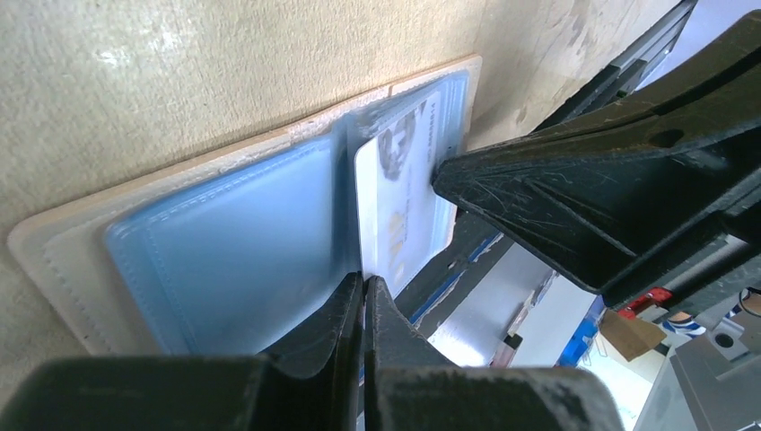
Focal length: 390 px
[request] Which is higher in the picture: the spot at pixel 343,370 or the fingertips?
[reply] In the picture, the fingertips appear higher than the spot at pixel 343,370.
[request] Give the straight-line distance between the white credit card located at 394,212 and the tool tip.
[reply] I'd put it at 2.9 centimeters.
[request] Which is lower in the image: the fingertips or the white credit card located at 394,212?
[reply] In the image, the fingertips appear lower than the white credit card located at 394,212.
